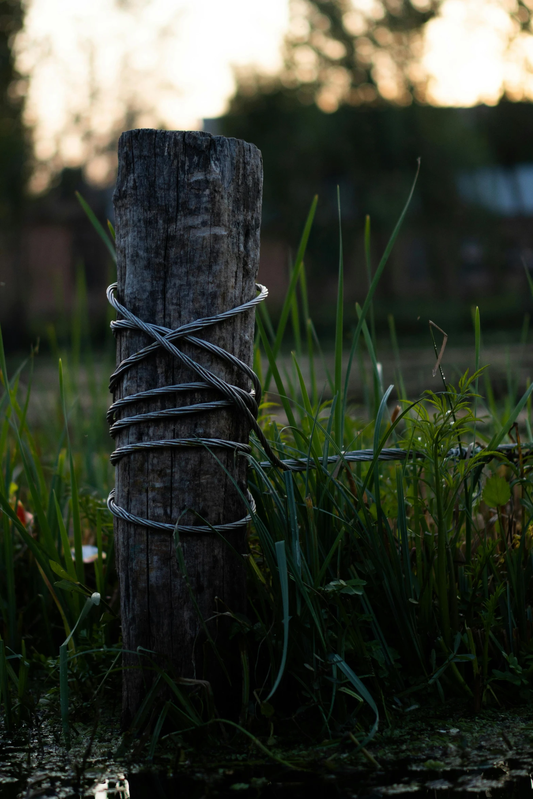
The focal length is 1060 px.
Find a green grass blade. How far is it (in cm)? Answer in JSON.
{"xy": [373, 288], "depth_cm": 100.3}
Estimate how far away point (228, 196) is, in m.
0.934
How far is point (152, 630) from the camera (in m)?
0.938
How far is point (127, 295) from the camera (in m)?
0.952
